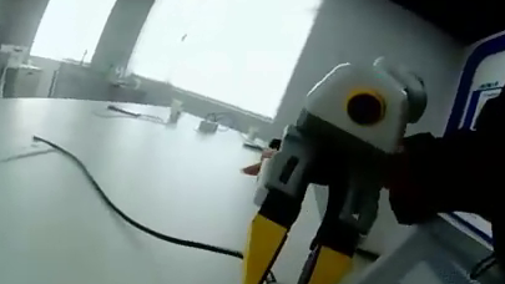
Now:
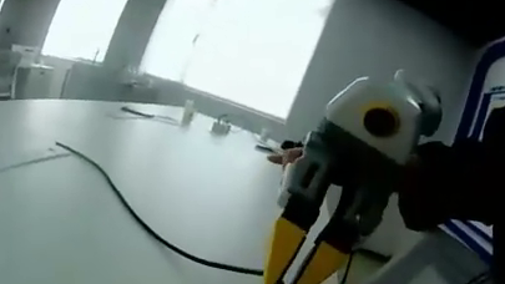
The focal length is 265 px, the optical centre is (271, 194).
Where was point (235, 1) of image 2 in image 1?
[223, 0]
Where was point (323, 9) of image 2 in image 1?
[312, 8]
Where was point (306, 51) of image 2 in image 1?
[294, 50]
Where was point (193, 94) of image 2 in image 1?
[181, 94]
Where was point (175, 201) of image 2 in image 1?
[159, 197]
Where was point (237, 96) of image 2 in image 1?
[225, 95]
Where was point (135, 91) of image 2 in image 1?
[122, 91]
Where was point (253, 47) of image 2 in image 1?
[241, 47]
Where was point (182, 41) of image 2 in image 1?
[170, 41]
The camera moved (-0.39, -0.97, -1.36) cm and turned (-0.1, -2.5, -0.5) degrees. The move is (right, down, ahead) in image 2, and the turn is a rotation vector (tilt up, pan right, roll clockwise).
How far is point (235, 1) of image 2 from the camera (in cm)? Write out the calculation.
Match in image 1: (223, 0)
Lens distortion: too large to triangulate
Estimated depth ≈ 221.5 cm
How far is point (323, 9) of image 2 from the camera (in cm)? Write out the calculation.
Match in image 1: (312, 8)
Lens distortion: too large to triangulate
Estimated depth ≈ 209.0 cm
